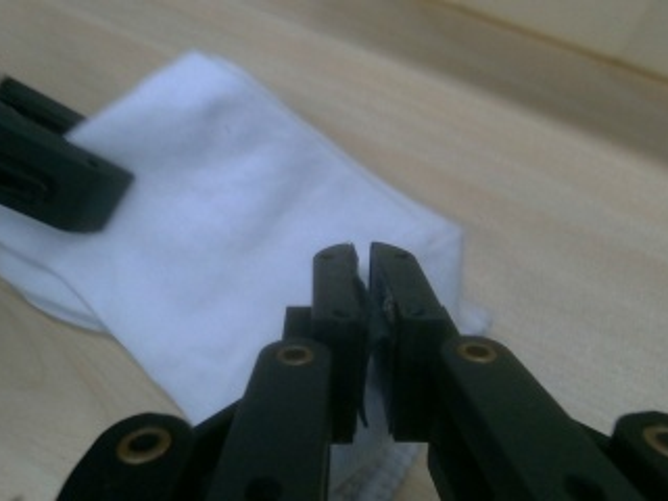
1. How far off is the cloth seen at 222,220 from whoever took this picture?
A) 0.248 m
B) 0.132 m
B
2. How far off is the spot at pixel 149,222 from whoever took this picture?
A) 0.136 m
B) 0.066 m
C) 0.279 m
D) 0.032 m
A
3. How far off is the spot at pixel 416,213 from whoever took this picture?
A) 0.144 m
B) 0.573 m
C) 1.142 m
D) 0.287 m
A
